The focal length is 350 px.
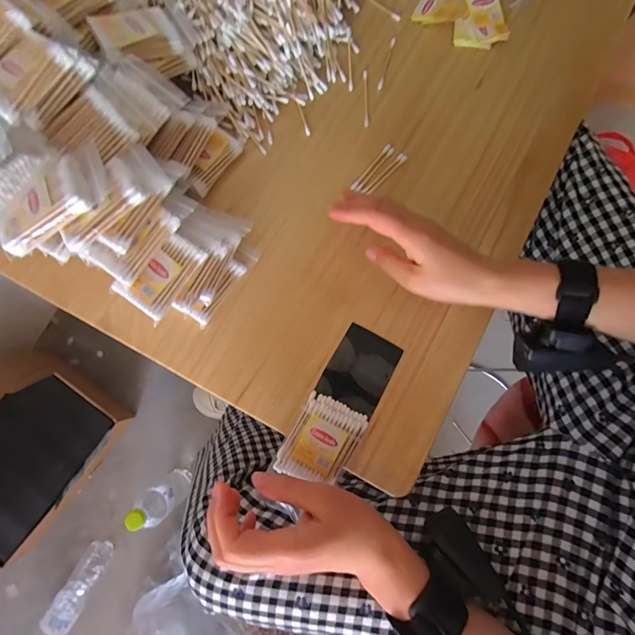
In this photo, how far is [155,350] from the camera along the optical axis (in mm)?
353

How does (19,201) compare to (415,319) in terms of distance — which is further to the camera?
(415,319)

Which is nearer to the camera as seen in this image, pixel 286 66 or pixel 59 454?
pixel 286 66

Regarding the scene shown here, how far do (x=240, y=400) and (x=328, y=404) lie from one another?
0.287 feet

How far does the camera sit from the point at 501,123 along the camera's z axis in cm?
41.2

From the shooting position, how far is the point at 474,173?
39.8 cm

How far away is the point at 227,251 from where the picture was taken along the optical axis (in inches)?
13.10

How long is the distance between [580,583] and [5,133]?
0.591 metres

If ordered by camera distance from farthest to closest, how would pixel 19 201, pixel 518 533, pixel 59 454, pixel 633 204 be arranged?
1. pixel 59 454
2. pixel 633 204
3. pixel 518 533
4. pixel 19 201

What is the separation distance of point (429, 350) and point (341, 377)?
0.095 metres

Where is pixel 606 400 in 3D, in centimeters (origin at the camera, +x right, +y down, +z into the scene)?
(28.4, 8.2, 34.8)

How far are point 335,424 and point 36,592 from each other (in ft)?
2.971

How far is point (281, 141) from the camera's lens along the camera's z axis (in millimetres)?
398

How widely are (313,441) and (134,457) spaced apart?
26.79 inches

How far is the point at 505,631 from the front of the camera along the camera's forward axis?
0.939 feet

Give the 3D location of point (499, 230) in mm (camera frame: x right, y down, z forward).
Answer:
(194, -93, 378)

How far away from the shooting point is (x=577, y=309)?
0.933 ft

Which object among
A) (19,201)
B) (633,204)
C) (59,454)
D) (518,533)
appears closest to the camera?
(19,201)

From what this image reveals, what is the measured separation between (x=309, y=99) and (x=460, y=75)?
0.187m

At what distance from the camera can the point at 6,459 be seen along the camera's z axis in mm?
731

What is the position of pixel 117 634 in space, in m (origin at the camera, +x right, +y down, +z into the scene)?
(-0.432, 0.685, 0.767)

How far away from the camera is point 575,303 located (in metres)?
0.284
